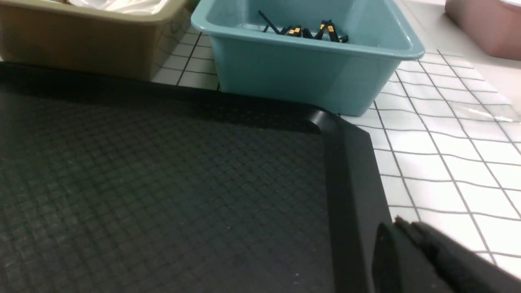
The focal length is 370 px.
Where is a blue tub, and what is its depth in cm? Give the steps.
Position in the image: (305, 69)
Edge pixels: (214, 58), (420, 58)
Size in pixels = 420 − 214 = 206 px
Real size ≈ 20.4 cm
Depth = focal length × real size / size in pixels = 370 × 20.4 / 206 = 36.6 cm
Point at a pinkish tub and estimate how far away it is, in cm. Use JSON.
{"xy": [484, 24], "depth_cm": 63.0}
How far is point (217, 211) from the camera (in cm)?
29.0
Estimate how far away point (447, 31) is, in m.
0.702
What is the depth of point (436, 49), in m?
0.619
